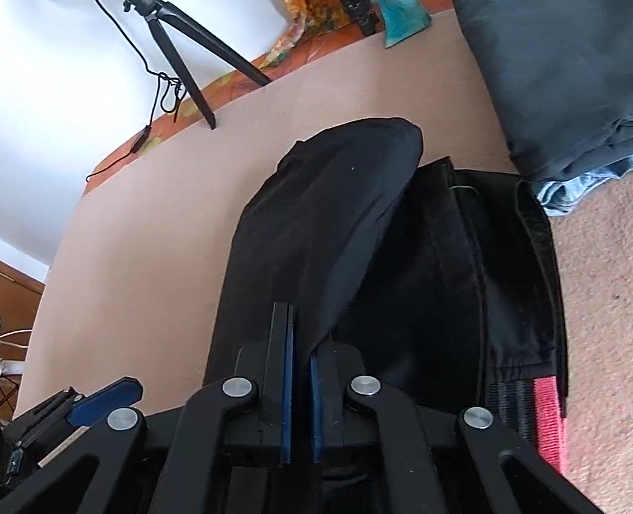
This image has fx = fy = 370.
the spot at [82, 385] behind the spot at [212, 422] (depth) = 293 millimeters
